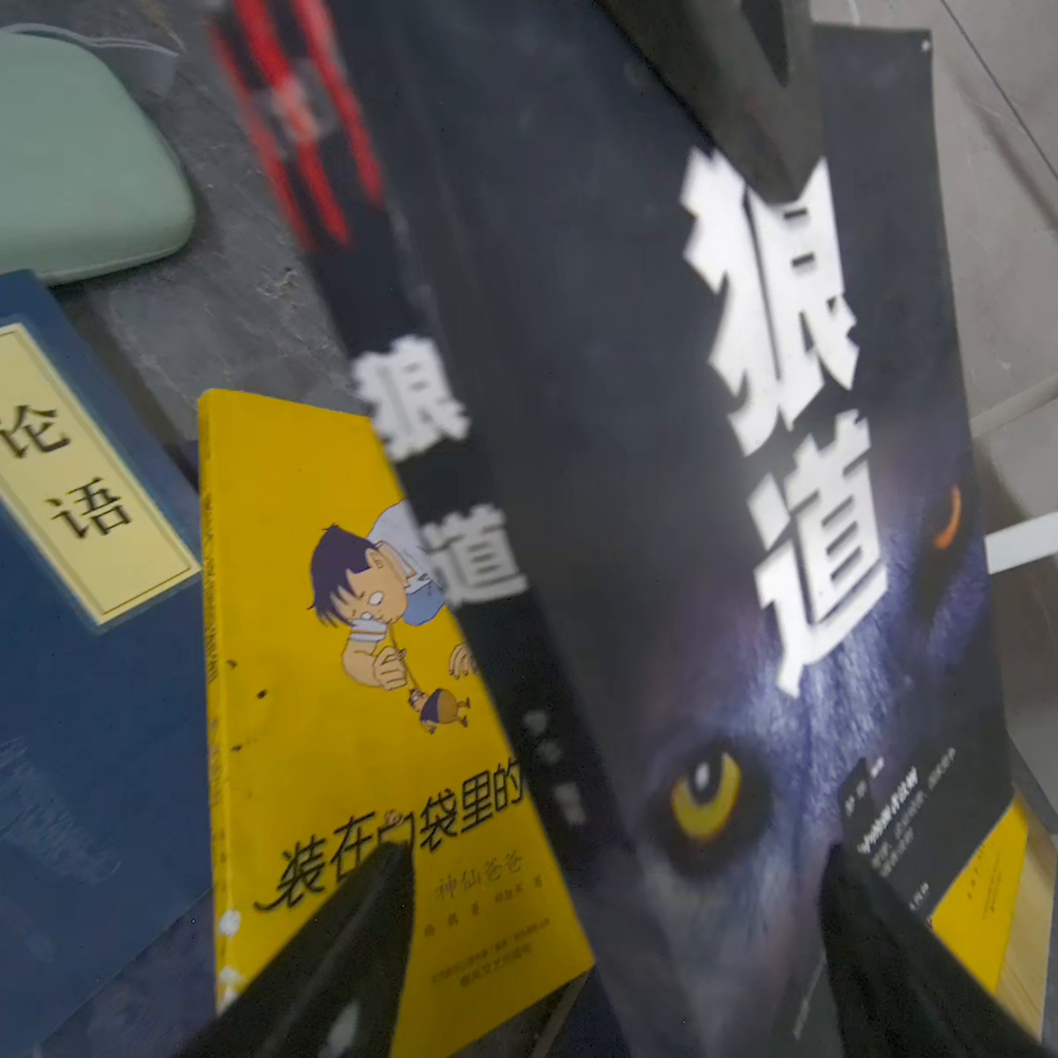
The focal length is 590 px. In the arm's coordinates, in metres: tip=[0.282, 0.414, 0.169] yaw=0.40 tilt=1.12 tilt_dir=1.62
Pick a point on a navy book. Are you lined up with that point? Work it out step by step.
Navy book: pixel (6, 619)
Going straight down, the gripper lands at: (610, 869)
Gap right in the picture: about -0.109 m
Gap up in the picture: about 0.061 m
Picture right, in the arm's axes = (cos(yaw), sin(yaw)) = (cos(0.40), sin(0.40)) = (0.921, 0.389)
Picture up, in the arm's axes = (-sin(yaw), cos(yaw)) = (-0.389, 0.921)
Move = gap right * picture right + gap up * picture up = -0.109 * (0.921, 0.389) + 0.061 * (-0.389, 0.921) = (-0.124, 0.014) m
Target = tip + move = (0.282, 0.414) + (-0.124, 0.014) = (0.158, 0.428) m
Length of the move = sqrt((-0.124)^2 + 0.014^2) = 0.125 m
Lined up (within 0.02 m)? 0.125 >= 0.02, so no
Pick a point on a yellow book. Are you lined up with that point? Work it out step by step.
Yellow book: pixel (359, 747)
Going straight down, the gripper lands at: (610, 869)
Gap right in the picture: about -0.012 m
Gap up in the picture: about 0.038 m
Picture right, in the arm's axes = (cos(yaw), sin(yaw)) = (cos(0.40), sin(0.40)) = (0.921, 0.389)
Picture up, in the arm's axes = (-sin(yaw), cos(yaw)) = (-0.389, 0.921)
Move = gap right * picture right + gap up * picture up = -0.012 * (0.921, 0.389) + 0.038 * (-0.389, 0.921) = (-0.026, 0.030) m
Target = tip + move = (0.282, 0.414) + (-0.026, 0.030) = (0.256, 0.444) m
Length of the move = sqrt((-0.026)^2 + 0.030^2) = 0.040 m
Lined up (within 0.02 m)? 0.040 >= 0.02, so no
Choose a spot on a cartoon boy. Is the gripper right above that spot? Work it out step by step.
Cartoon boy: pixel (370, 575)
Going straight down, the gripper lands at: (610, 869)
Gap right in the picture: about -0.020 m
Gap up in the picture: about 0.095 m
Picture right, in the arm's axes = (cos(yaw), sin(yaw)) = (cos(0.40), sin(0.40)) = (0.921, 0.389)
Picture up, in the arm's axes = (-sin(yaw), cos(yaw)) = (-0.389, 0.921)
Move = gap right * picture right + gap up * picture up = -0.020 * (0.921, 0.389) + 0.095 * (-0.389, 0.921) = (-0.055, 0.080) m
Target = tip + move = (0.282, 0.414) + (-0.055, 0.080) = (0.227, 0.494) m
Length of the move = sqrt((-0.055)^2 + 0.080^2) = 0.097 m
Lined up (within 0.02 m)? 0.097 >= 0.02, so no
